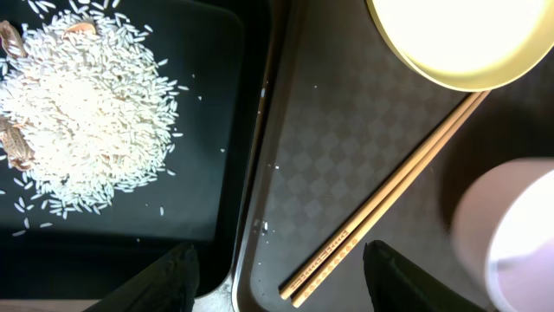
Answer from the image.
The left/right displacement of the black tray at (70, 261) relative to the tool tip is 128 mm left.
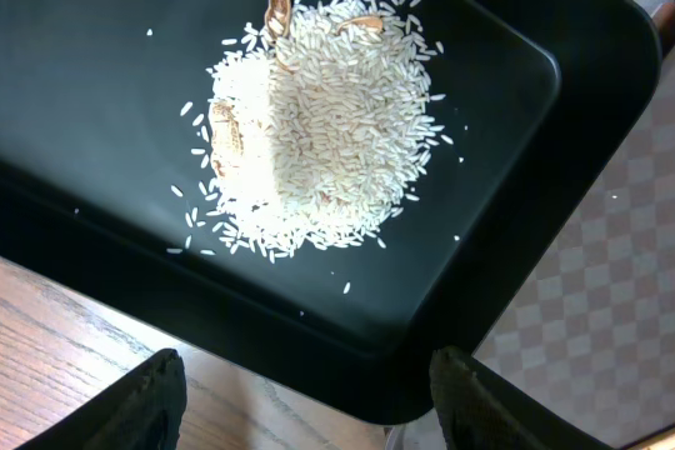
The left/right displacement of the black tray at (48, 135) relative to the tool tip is 112 mm left.
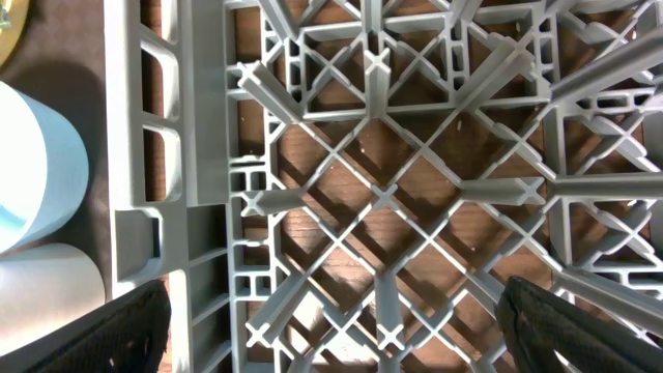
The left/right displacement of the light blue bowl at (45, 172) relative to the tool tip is 172 mm left.
